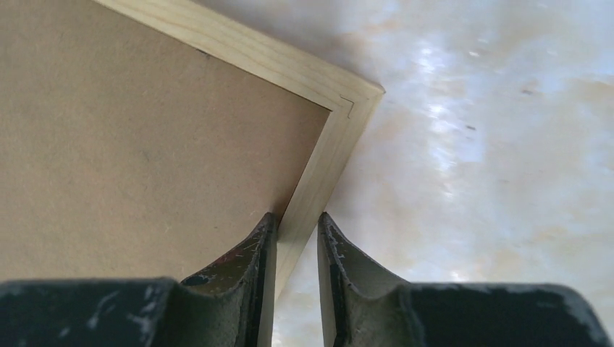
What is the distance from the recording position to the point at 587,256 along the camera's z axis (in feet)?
0.474

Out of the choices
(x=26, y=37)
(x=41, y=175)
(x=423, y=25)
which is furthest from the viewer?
(x=41, y=175)

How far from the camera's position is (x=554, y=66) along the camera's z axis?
0.390 feet

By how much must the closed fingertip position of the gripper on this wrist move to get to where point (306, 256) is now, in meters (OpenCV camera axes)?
(0.004, 0.023, 0.020)

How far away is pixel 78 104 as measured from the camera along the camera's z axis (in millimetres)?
152

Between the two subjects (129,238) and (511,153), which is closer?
(511,153)

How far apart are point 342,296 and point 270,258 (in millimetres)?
46

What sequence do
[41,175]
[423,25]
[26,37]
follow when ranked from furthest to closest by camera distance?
[41,175]
[26,37]
[423,25]

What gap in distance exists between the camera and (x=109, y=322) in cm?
3.1

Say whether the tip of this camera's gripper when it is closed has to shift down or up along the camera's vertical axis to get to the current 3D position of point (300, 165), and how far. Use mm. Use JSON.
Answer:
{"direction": "up", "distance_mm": 25}

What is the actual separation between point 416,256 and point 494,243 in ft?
0.121

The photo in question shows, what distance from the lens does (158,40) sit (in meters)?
0.136

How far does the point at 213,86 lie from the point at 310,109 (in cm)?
4.5

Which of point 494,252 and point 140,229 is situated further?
point 140,229

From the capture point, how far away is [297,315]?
0.604 feet

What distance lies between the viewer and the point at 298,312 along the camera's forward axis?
0.183m

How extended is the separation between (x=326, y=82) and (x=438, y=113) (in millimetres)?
49

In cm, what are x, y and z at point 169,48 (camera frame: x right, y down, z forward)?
(-6.1, -5.6, 13.7)

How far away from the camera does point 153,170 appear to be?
0.161 m

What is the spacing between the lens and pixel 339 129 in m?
0.138

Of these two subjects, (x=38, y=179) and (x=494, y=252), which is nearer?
(x=494, y=252)

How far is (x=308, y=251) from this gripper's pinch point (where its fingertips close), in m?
0.028

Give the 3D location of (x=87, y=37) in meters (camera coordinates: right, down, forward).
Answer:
(-0.100, -0.063, 0.140)

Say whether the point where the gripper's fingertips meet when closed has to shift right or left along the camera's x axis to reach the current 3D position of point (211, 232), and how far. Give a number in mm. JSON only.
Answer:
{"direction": "left", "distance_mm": 48}

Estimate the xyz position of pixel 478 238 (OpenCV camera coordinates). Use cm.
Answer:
(8.2, 3.0, 14.9)

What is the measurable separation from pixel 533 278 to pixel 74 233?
0.253 m

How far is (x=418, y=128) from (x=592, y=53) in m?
0.067
